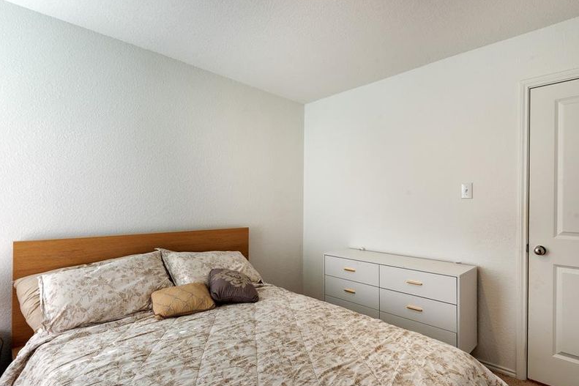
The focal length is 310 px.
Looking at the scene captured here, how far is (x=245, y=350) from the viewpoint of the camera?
138 centimetres

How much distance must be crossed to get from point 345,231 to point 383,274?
31.4 inches

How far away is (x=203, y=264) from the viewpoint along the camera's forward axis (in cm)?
227

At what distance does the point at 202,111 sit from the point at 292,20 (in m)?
1.15

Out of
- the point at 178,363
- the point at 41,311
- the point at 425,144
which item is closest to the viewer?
the point at 178,363

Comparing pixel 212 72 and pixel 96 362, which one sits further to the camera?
pixel 212 72

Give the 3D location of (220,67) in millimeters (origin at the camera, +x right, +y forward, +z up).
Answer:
(-582, 2725, 1071)

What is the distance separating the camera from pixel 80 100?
2171 millimetres

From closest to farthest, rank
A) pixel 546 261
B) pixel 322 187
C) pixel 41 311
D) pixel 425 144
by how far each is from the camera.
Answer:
pixel 41 311, pixel 546 261, pixel 425 144, pixel 322 187

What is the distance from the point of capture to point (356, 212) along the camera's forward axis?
3103mm

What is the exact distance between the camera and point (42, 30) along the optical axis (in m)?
2.04

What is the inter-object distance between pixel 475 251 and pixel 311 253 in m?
1.67

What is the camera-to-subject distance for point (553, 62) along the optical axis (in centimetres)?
200

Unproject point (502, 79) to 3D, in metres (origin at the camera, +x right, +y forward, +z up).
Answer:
(1.52, 2.20, 0.81)

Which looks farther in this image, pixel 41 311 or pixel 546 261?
pixel 546 261

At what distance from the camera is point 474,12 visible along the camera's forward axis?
1882 millimetres

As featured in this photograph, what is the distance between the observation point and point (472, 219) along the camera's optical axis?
2.33m

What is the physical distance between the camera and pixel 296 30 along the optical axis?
2.12 meters

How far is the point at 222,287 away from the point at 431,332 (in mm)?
1490

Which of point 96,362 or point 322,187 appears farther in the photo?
point 322,187

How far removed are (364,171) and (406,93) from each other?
2.56 feet

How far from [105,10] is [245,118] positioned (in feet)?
4.44

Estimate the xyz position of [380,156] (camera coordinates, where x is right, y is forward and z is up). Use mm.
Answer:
(859, 2910, 339)
